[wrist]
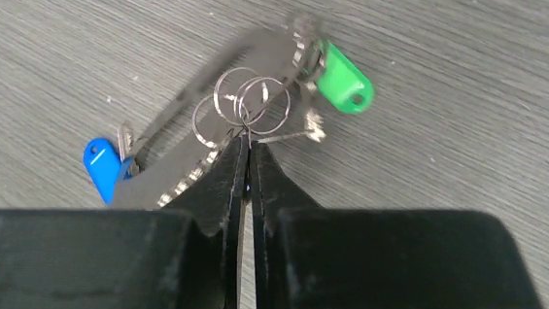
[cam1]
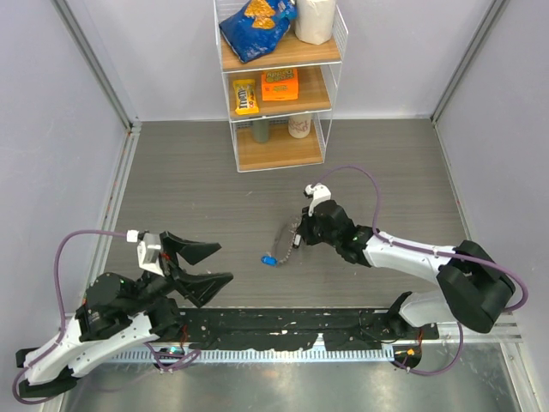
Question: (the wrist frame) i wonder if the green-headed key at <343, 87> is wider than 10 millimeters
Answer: yes

